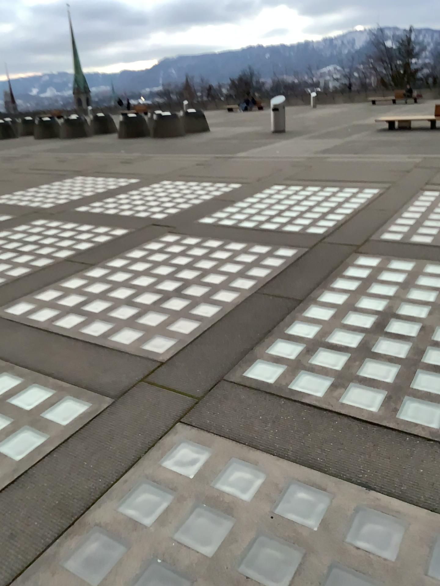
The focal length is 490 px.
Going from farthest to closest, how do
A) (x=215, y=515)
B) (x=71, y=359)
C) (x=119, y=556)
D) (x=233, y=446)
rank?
(x=71, y=359) > (x=233, y=446) > (x=215, y=515) > (x=119, y=556)

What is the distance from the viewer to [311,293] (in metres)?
3.62

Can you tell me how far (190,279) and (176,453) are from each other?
6.94ft

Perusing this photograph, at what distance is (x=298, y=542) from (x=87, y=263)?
350cm

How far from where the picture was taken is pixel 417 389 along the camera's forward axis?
242cm

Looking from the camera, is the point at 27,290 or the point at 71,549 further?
the point at 27,290

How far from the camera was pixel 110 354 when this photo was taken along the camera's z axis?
9.79 feet

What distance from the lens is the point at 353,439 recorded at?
6.95 ft

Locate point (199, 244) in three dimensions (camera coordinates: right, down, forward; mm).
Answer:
(-198, -419, 4918)

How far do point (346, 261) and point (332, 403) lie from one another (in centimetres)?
202

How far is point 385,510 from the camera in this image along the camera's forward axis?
5.83ft

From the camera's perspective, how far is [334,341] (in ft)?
9.68

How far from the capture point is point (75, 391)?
2635 millimetres

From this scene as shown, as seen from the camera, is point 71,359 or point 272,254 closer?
point 71,359

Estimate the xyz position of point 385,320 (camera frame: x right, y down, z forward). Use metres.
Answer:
(1.06, 0.22, 3.13)

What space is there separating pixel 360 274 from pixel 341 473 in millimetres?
2185

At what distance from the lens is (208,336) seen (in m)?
3.12

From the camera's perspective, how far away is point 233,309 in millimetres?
3475

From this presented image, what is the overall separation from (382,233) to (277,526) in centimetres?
360

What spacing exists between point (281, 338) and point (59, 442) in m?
1.42

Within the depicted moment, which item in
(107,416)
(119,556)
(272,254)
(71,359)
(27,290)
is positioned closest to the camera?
(119,556)

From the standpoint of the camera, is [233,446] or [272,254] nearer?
[233,446]

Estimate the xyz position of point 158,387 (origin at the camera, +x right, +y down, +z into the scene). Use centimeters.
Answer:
(-33, 54, 262)
